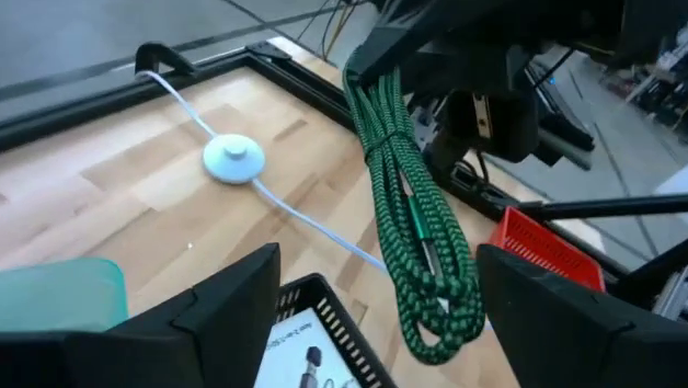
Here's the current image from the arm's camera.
which farther the round puck at (232, 158) vs the surface at (334, 320): round puck at (232, 158)
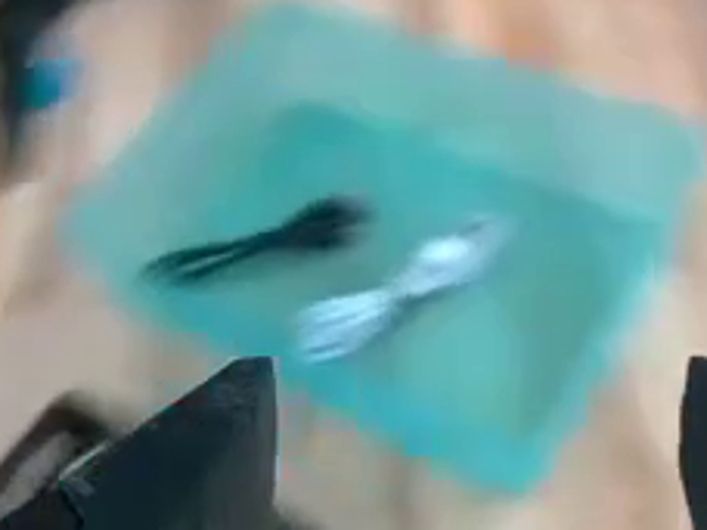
which farther the surface at (106, 63) vs the surface at (522, 357): surface at (106, 63)
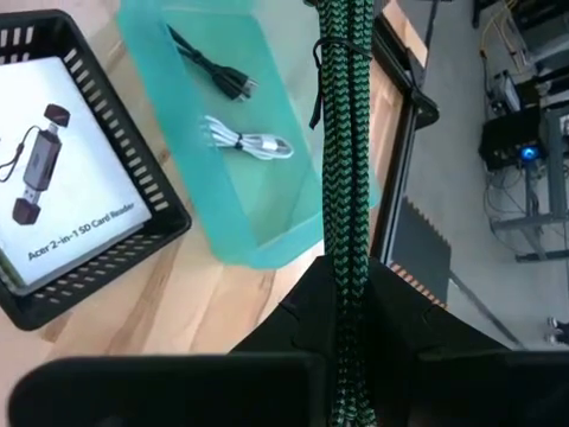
which farther the white printed card at (20, 154) vs the surface at (289, 91): surface at (289, 91)
